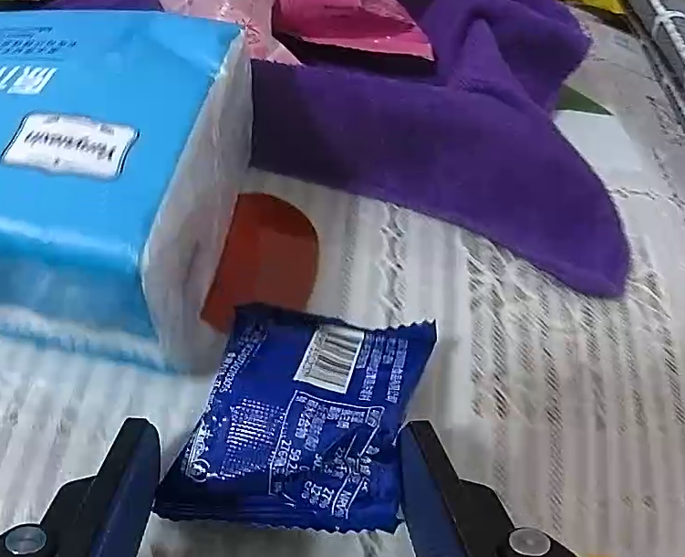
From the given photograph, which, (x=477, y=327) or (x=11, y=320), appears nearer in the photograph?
(x=11, y=320)

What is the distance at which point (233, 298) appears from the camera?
155mm

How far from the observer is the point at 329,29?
0.211 metres

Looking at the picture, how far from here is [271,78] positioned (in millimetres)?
161

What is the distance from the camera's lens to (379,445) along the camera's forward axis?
0.123 m

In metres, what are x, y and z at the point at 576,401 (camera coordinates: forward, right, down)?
(0.149, 0.068, 0.034)

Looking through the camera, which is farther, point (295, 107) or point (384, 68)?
point (384, 68)

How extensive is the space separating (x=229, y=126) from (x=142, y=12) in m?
0.042

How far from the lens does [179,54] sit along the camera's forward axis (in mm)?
125

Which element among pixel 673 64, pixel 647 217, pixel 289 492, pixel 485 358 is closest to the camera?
pixel 289 492

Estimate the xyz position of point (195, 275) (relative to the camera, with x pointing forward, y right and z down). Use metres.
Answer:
(0.132, -0.035, -0.001)

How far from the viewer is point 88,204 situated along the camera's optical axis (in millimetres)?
96

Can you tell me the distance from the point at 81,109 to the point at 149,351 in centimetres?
5.6

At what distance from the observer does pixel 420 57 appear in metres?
0.213

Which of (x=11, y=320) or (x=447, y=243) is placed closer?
(x=11, y=320)

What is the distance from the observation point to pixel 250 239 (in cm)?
16.8

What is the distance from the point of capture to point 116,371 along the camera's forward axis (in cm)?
13.6

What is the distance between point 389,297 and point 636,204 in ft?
0.385

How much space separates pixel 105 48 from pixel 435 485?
0.122 m

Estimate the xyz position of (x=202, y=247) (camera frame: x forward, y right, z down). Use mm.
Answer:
(135, -34, -8)

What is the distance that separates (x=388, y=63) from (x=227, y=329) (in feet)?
0.420

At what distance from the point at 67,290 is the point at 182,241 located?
0.085 feet

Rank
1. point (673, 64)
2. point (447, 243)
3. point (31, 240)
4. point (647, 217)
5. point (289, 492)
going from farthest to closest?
point (673, 64), point (647, 217), point (447, 243), point (289, 492), point (31, 240)
